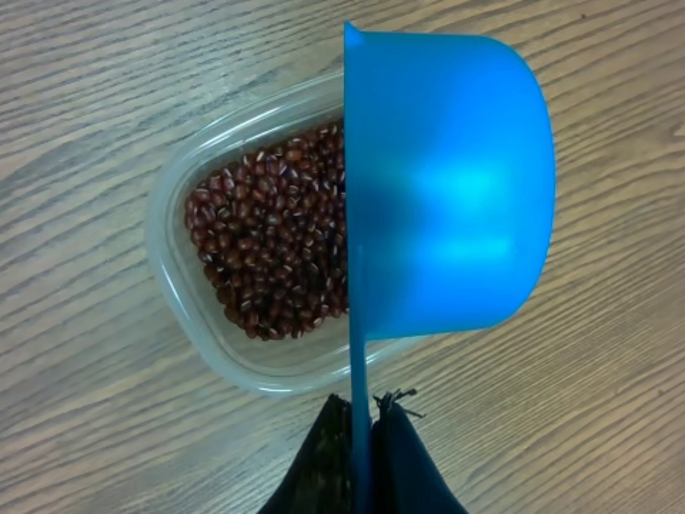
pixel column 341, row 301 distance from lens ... 23.7 centimetres
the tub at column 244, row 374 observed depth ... 19.3 centimetres
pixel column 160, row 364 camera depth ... 25.7 centimetres
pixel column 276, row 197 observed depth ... 22.0 centimetres
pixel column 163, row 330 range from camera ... 25.5 centimetres
